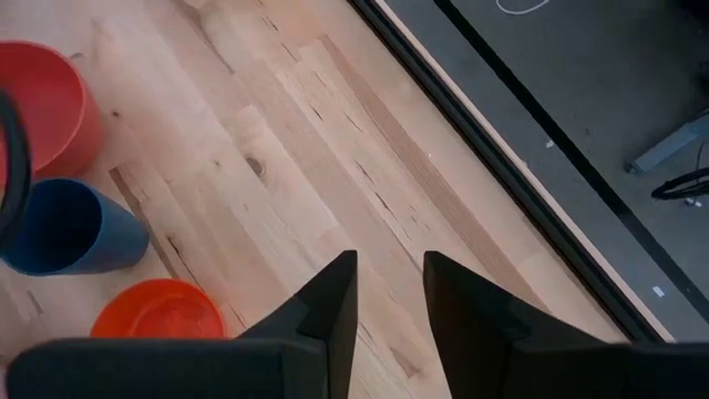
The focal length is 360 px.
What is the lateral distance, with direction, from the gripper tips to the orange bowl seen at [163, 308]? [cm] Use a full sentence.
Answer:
I need to move sideways to line up with the orange bowl seen at [163, 308], and the move is 20.6cm to the left.
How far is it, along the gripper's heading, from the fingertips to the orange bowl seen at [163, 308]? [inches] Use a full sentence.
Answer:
Along the tool axis, the orange bowl seen at [163, 308] sits beyond the tool tip by 8.1in.
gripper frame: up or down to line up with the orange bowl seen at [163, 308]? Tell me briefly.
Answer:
Move the gripper down.
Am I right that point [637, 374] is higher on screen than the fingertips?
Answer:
No.
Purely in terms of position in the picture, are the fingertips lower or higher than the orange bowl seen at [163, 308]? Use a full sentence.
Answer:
In the picture, the fingertips appear higher than the orange bowl seen at [163, 308].
